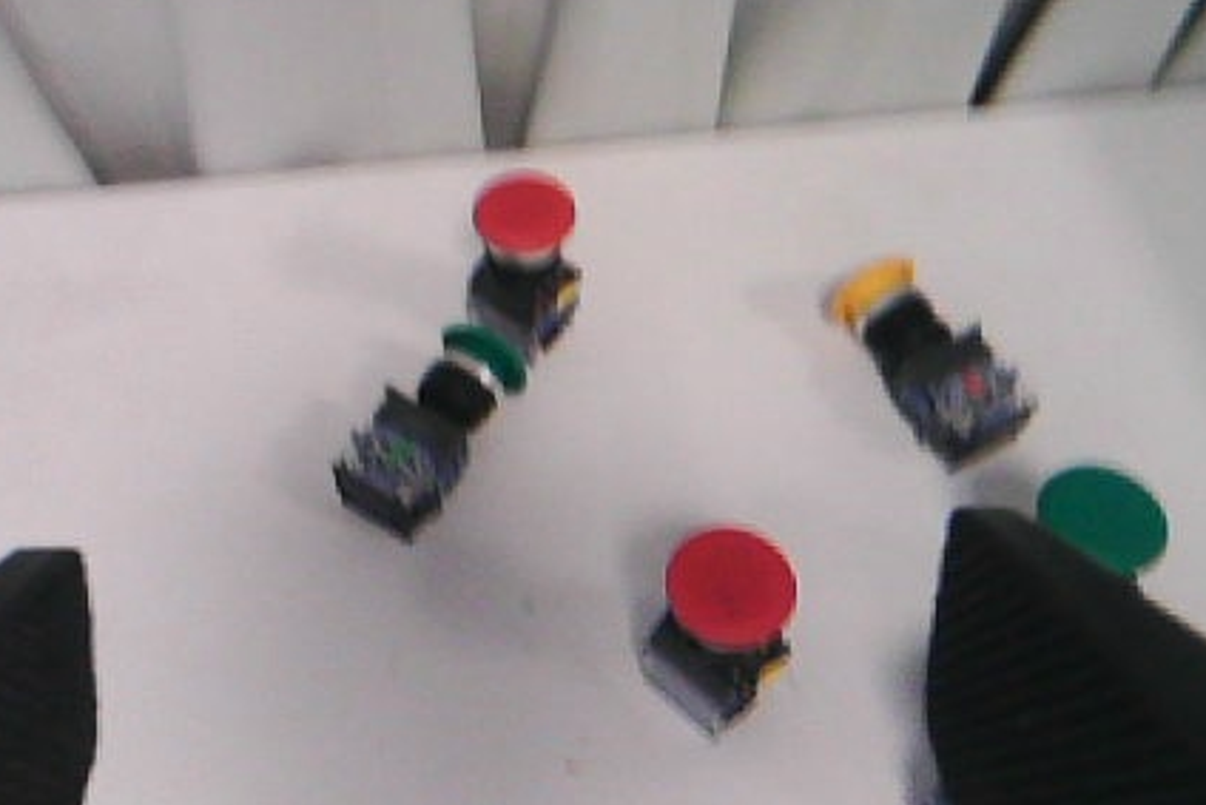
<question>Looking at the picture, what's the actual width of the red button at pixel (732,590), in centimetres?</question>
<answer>3.8 centimetres</answer>
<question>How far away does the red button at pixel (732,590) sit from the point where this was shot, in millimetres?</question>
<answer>415 millimetres</answer>
